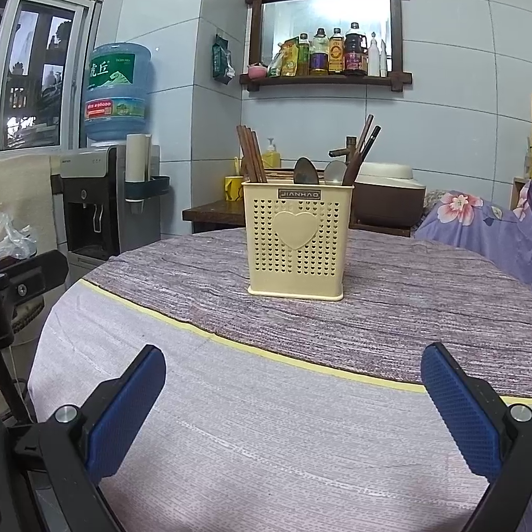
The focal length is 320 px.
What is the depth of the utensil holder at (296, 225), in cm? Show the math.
True size ~ 12.9 cm
Edges: (247, 237), (346, 243)
Size in pixels = sqrt((346 - 247)**2 + (243 - 237)**2) = 99 px
Distance = focal length * true size / size in pixels = 320 * 12.9 / 99 = 41.7 cm
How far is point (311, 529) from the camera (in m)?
0.13
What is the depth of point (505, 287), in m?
0.46
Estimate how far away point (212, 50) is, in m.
1.09
